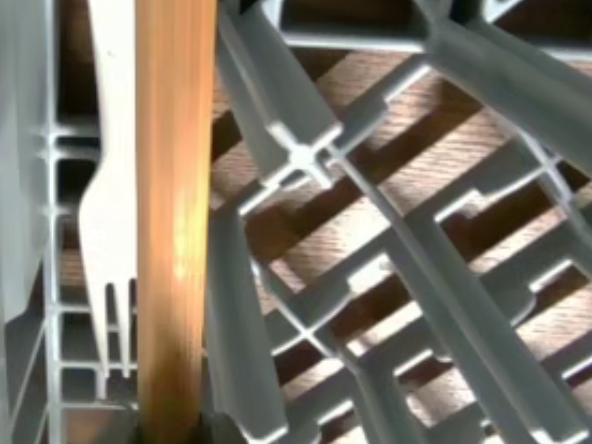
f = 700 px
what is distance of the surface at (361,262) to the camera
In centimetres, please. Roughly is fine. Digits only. 20
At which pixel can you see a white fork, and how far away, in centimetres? (112,131), 16 centimetres
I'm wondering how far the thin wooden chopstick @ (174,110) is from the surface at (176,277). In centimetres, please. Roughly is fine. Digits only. 2
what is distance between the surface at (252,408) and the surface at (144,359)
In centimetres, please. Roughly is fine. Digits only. 5
